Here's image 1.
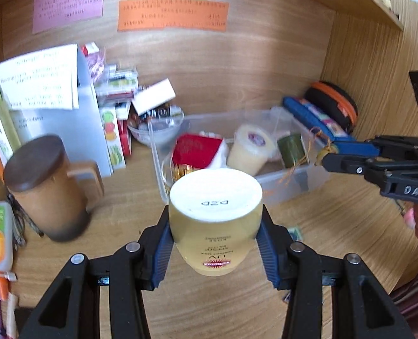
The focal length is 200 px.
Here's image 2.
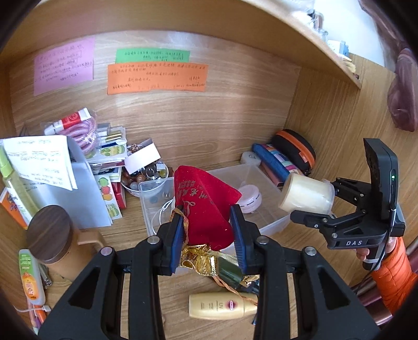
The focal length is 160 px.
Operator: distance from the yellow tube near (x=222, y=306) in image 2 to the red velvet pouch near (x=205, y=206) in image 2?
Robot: The distance is about 0.175m.
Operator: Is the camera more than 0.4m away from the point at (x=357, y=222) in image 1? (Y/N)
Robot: N
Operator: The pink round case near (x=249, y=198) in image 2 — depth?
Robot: Looks like 0.303m.
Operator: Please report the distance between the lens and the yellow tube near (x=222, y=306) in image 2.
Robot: The yellow tube near (x=222, y=306) in image 2 sits about 0.163m away.
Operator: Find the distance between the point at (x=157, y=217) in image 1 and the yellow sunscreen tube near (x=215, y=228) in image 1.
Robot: They're about 0.181m apart.
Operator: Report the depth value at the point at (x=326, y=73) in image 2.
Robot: About 0.296m from the camera.
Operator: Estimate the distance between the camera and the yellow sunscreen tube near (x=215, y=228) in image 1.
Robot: That's 0.088m.
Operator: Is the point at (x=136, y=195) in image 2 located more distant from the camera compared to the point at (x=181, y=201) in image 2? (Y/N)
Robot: Y
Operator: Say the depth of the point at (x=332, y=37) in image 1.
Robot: Close to 0.363m.
